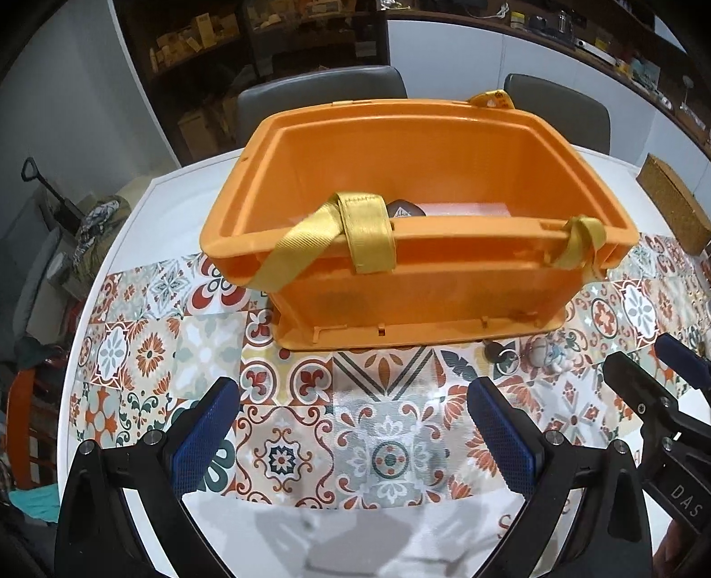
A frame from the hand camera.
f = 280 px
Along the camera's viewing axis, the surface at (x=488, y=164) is 0.266 m out.
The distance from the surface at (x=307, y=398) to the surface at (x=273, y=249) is 0.152 m.
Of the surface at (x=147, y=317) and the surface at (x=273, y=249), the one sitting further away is the surface at (x=147, y=317).
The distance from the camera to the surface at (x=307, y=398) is 0.227 m.
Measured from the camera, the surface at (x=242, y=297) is 0.293 m away.
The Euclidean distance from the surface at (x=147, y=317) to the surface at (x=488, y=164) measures 0.464 m.
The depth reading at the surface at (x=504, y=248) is 0.134 m.
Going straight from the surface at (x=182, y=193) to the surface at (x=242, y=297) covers 0.329 m.
